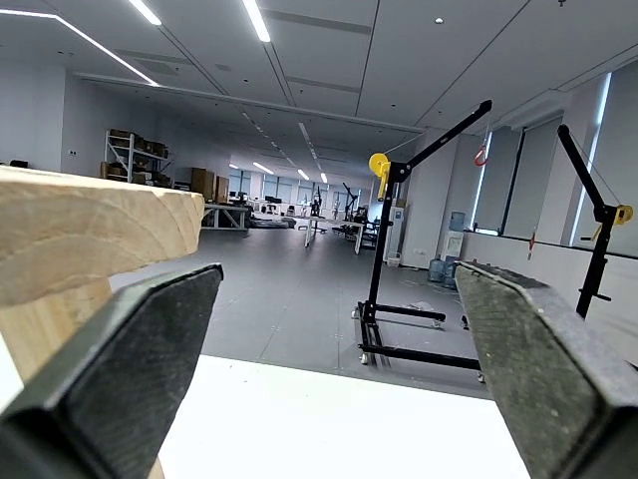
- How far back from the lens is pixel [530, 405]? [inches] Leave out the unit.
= 2.6
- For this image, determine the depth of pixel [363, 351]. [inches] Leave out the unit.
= 80.1
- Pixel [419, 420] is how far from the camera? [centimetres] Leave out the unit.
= 36.7
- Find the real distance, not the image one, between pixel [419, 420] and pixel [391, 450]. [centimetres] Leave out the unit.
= 6.8
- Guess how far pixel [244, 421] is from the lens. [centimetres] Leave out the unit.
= 32.7
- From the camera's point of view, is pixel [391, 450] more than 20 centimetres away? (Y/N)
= Y
